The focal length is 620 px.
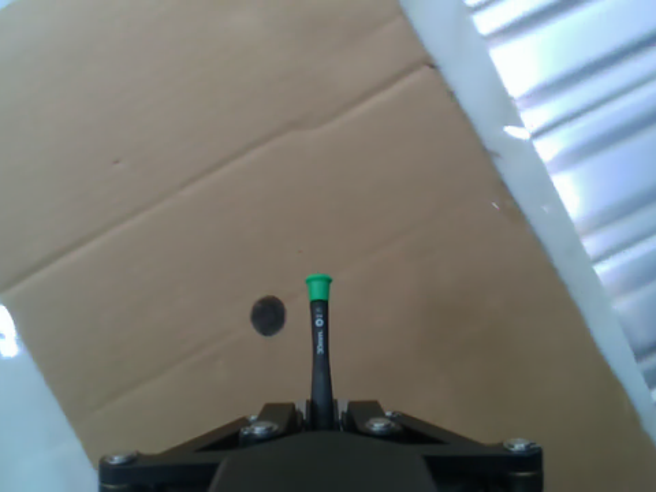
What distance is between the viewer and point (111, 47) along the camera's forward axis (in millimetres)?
356

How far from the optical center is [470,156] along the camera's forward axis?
0.354 metres

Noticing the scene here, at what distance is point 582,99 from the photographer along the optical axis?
35.9 cm

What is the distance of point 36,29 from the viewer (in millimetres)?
357

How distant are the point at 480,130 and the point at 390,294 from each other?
0.109 meters

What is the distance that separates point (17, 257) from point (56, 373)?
0.072 m

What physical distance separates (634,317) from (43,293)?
346 mm

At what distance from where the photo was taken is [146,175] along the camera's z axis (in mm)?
360

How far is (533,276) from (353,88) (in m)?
0.150

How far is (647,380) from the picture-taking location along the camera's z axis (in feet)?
1.184

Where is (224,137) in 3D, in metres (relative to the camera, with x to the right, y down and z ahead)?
(-0.060, -0.063, 0.357)

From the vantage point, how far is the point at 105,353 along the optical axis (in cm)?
36.5

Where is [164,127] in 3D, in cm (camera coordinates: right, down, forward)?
(-9.5, -6.8, 35.8)

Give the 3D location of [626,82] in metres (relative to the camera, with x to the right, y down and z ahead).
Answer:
(0.173, -0.095, 0.358)

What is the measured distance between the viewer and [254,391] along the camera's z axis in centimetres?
36.1

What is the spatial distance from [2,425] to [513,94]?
1.184 feet

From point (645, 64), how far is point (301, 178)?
21.0cm

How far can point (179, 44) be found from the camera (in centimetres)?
35.5
